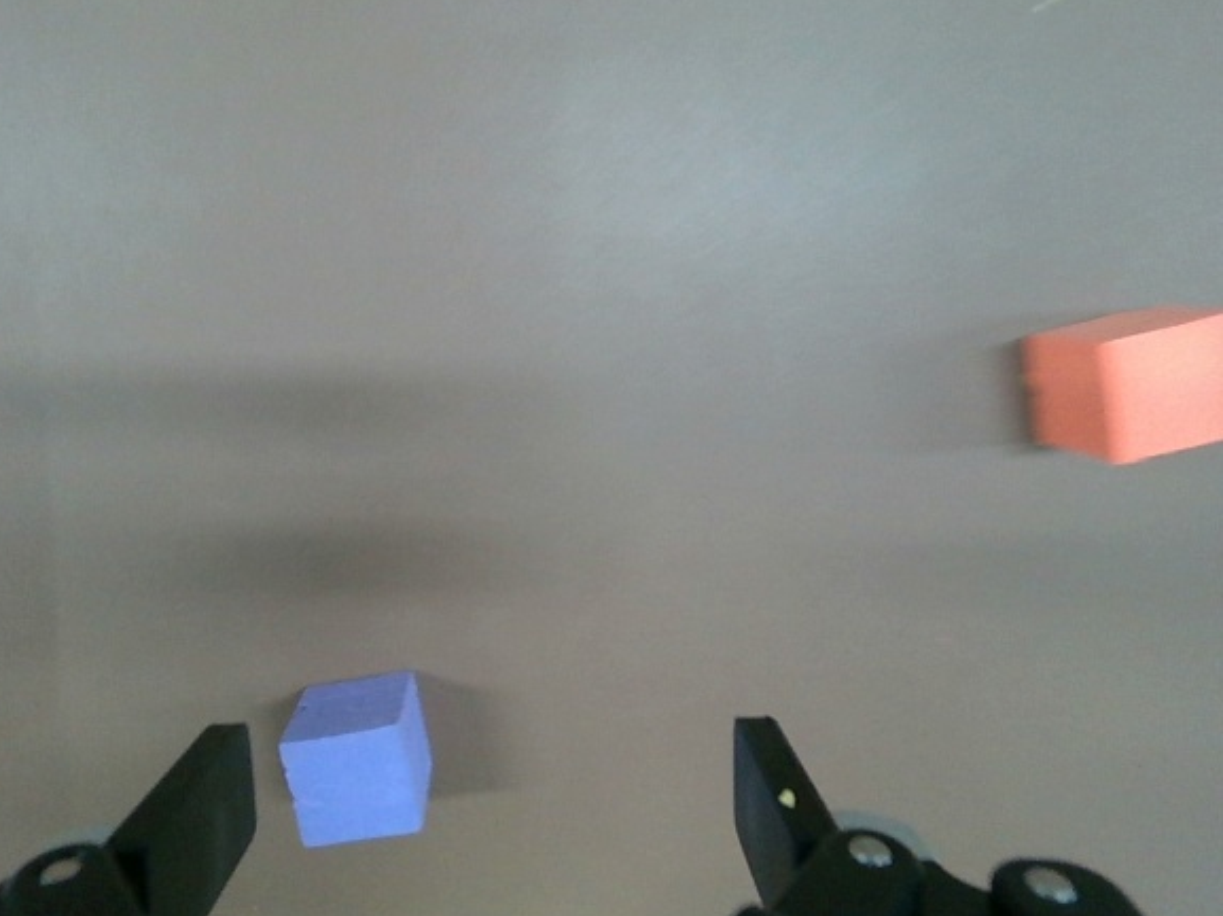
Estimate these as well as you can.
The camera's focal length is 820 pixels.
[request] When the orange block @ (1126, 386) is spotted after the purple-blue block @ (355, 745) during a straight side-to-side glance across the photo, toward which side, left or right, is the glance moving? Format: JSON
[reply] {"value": "right"}
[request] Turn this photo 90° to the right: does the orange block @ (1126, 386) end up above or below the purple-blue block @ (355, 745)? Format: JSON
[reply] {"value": "below"}
